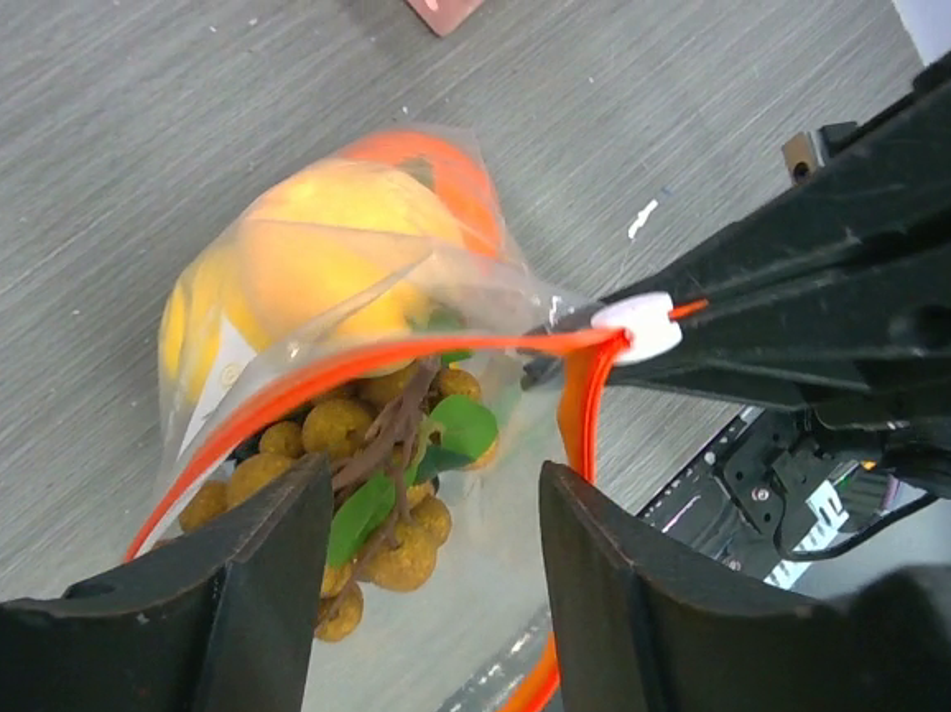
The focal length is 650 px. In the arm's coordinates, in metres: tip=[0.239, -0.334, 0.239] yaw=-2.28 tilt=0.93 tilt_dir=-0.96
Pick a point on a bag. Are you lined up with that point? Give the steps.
Bag: pixel (323, 365)
Spot straight below the gripper: (383, 453)
Offset right in the image ~ -0.027 m
Offset up in the image ~ 0.023 m
Image right, in the arm's axes = (cos(yaw), sin(yaw)) = (cos(-2.28), sin(-2.28)) = (-0.651, -0.759)
Image up, in the arm's axes = (-sin(yaw), cos(yaw)) = (0.759, -0.651)
Move = offset right * image right + offset up * image up = -0.027 * (-0.651, -0.759) + 0.023 * (0.759, -0.651) = (0.035, 0.006) m
New position = tip + move = (0.239, -0.334) + (0.035, 0.006) = (0.274, -0.328) m
Length of the move = sqrt(0.035**2 + 0.006**2) = 0.036 m
Lined up (within 0.02 m)? 0.036 >= 0.02, so no
